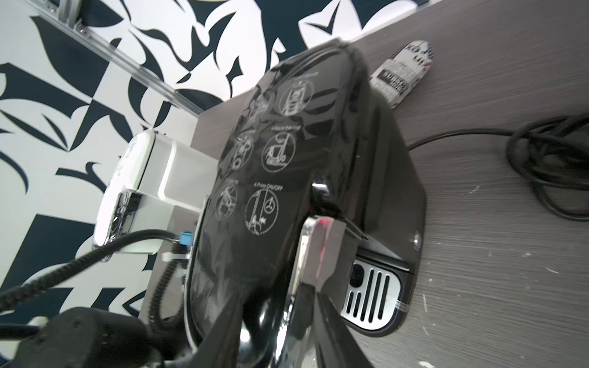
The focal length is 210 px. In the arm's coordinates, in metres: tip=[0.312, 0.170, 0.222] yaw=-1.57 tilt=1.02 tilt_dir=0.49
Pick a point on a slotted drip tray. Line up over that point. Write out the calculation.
Slotted drip tray: at (370, 296)
Where the gripper would land: (285, 303)
Error right in the image ~ -0.024 m (as if seen from straight overhead; perspective puts the point's pixel right of the landing spot)
Error up in the image ~ -0.009 m (as if seen from straight overhead; perspective puts the point's pixel above the landing spot)
Image right, in the arm's axes = (cos(yaw), sin(yaw)) = (cos(-1.57), sin(-1.57)) = (0.001, -1.000)
Image up, in the arm's axes = (-sin(yaw), cos(yaw)) = (1.000, 0.001)
Move = error right * image right + error up * image up = -0.024 * (0.001, -1.000) + (-0.009) * (1.000, 0.001) = (-0.009, 0.024) m
Goal = tip + move = (0.312, 0.170) + (-0.009, 0.024) = (0.303, 0.194) m
Length of the move = sqrt((-0.009)**2 + 0.024**2) = 0.026 m
Lined up to begin with (within 0.02 m)? 0.026 >= 0.02, so no
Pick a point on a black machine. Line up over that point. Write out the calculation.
Black machine: at (271, 191)
Where the gripper would land: (285, 303)
Error right in the image ~ -0.004 m
Error up in the image ~ 0.050 m
Image right, in the arm's axes = (cos(yaw), sin(yaw)) = (cos(-1.57), sin(-1.57)) = (0.001, -1.000)
Image up, in the arm's axes = (-sin(yaw), cos(yaw)) = (1.000, 0.001)
Move = error right * image right + error up * image up = -0.004 * (0.001, -1.000) + 0.050 * (1.000, 0.001) = (0.050, 0.004) m
Goal = tip + move = (0.312, 0.170) + (0.050, 0.004) = (0.362, 0.174) m
Length of the move = sqrt(0.050**2 + 0.004**2) = 0.050 m
Lined up to begin with (within 0.02 m)? 0.050 >= 0.02, so no
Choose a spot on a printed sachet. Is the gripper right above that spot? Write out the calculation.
Printed sachet: at (405, 73)
Where the gripper would land: (285, 303)
Error right in the image ~ 0.069 m
Error up in the image ~ 0.256 m
Image right, in the arm's axes = (cos(yaw), sin(yaw)) = (cos(-1.57), sin(-1.57)) = (0.001, -1.000)
Image up, in the arm's axes = (-sin(yaw), cos(yaw)) = (1.000, 0.001)
Move = error right * image right + error up * image up = 0.069 * (0.001, -1.000) + 0.256 * (1.000, 0.001) = (0.256, -0.069) m
Goal = tip + move = (0.312, 0.170) + (0.256, -0.069) = (0.568, 0.101) m
Length of the move = sqrt(0.256**2 + (-0.069)**2) = 0.265 m
Lined up (within 0.02 m)? 0.265 >= 0.02, so no
